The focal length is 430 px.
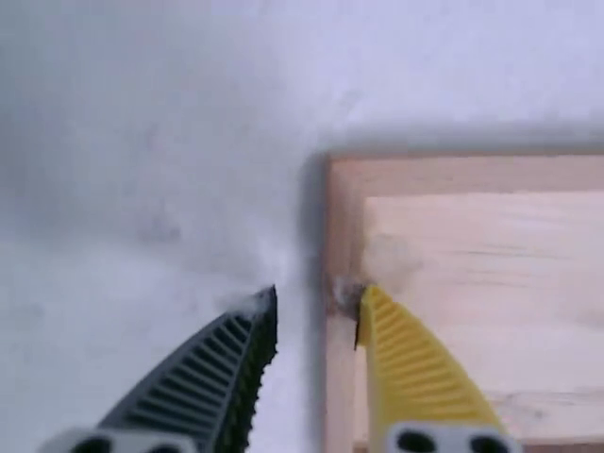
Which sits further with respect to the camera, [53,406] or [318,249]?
[53,406]

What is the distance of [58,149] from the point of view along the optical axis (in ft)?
0.356

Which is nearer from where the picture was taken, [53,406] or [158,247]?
[158,247]

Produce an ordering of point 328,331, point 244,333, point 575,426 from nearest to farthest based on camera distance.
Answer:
point 244,333
point 328,331
point 575,426

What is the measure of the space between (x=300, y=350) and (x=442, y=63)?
0.306ft

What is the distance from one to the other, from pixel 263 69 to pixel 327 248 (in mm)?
50

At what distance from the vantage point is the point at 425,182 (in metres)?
0.112

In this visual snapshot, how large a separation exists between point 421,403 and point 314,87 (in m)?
0.074

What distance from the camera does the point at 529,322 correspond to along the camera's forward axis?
0.133 metres

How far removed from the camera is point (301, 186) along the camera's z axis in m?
0.113

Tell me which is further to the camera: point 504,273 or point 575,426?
point 575,426

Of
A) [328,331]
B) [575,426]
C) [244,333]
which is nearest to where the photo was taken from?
[244,333]

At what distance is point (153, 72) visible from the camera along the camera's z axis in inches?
3.96

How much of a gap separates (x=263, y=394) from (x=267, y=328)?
0.149 ft

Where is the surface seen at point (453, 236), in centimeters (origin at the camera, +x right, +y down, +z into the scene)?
(4.3, 0.3, 12.0)

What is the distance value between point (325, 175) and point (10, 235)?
0.089 meters

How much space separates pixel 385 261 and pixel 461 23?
0.063 meters

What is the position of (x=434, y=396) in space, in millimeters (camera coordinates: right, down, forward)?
(27, 35, 87)

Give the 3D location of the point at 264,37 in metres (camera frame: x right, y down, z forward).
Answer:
(-0.008, -0.043, 0.097)

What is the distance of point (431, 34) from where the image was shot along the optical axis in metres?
0.097

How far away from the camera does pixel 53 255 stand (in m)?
0.122

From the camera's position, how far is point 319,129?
107mm

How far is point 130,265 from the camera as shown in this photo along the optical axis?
123 mm
